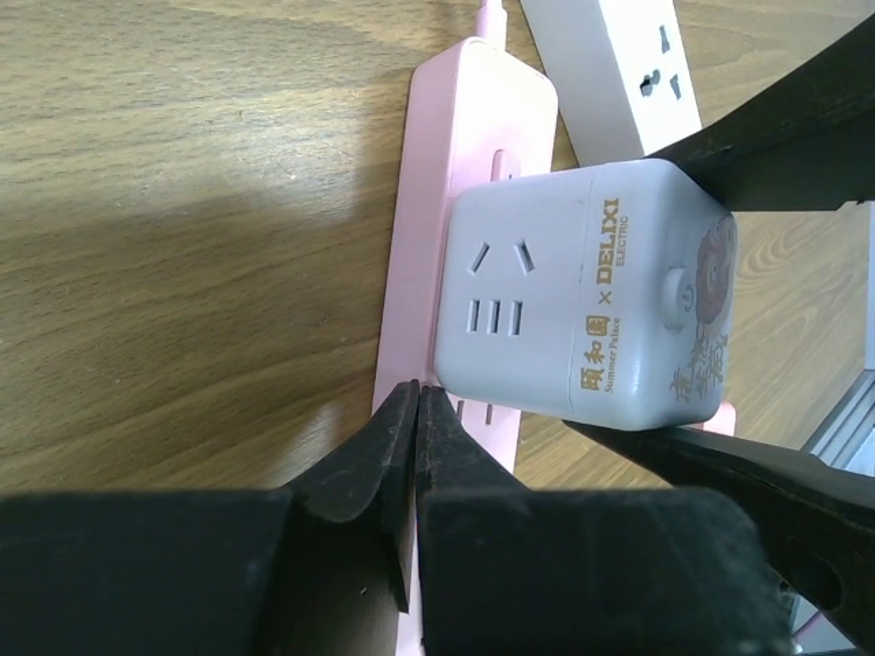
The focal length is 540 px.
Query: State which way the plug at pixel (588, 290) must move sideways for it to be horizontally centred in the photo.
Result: left
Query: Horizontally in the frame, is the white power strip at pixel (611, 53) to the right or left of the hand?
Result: right
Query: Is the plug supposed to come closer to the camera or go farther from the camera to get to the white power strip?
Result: farther
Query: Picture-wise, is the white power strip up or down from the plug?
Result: up
